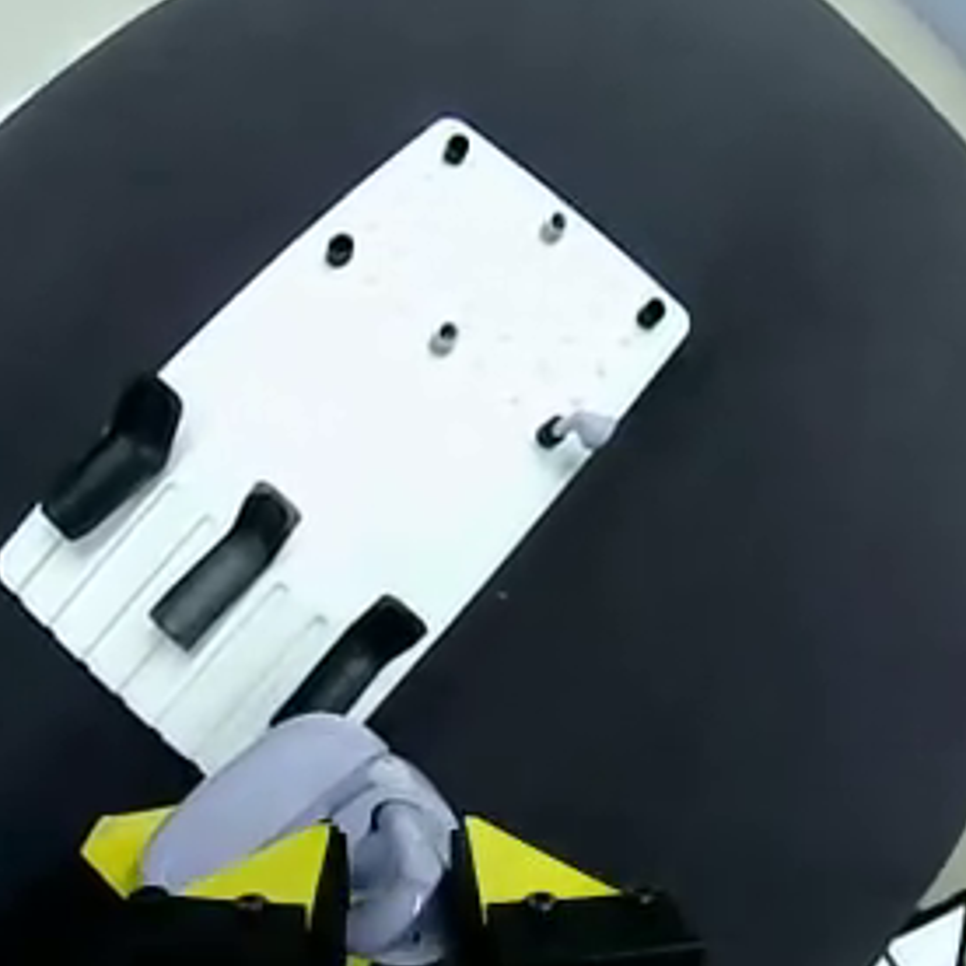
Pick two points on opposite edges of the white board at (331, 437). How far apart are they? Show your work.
Physical span ≈ 15.9 cm
Edges: (207, 322), (484, 579)
Span in pixels = √((484 − 207)² + (579 − 322)²) = 378 px
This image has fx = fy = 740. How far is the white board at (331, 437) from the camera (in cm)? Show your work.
Depth = focal length × physical span / span in pixels = 740 × 15.9 / 378 = 31.1 cm
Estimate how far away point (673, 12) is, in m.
0.357
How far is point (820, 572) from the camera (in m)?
0.333
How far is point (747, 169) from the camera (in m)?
0.350
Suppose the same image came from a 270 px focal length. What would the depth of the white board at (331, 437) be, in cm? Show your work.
Depth = focal length × physical span / span in pixels = 270 × 15.9 / 378 = 11.4 cm
